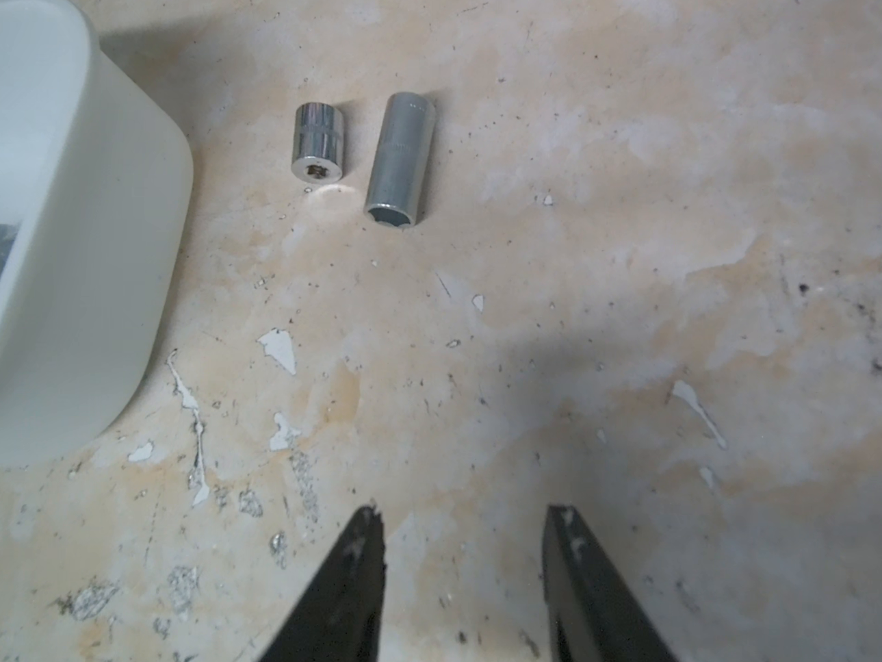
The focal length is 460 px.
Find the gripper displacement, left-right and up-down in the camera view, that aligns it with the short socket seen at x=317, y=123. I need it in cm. Left 5.3cm / up 5.5cm.
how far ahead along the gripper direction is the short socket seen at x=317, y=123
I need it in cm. 12.5cm.
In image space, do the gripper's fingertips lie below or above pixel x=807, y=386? Below.
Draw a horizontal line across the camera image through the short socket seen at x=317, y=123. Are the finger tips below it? Yes.
